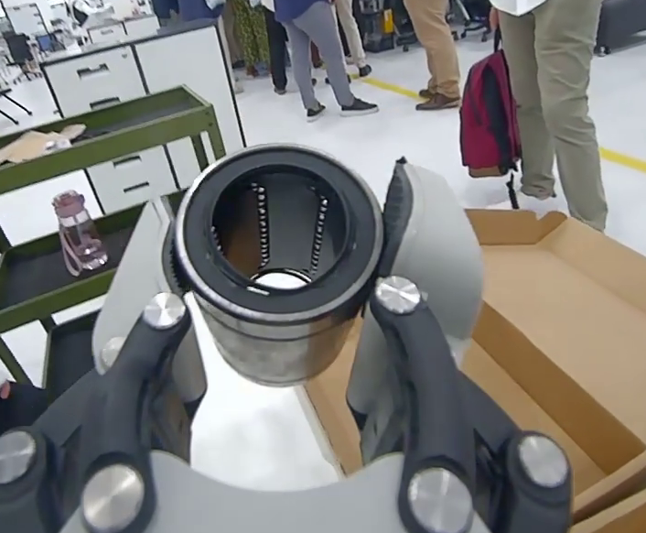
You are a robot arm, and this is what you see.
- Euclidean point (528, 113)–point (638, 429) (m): 1.37
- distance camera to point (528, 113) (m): 1.47
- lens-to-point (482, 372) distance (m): 0.50
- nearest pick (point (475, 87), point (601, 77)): point (475, 87)
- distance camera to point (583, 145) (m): 1.30
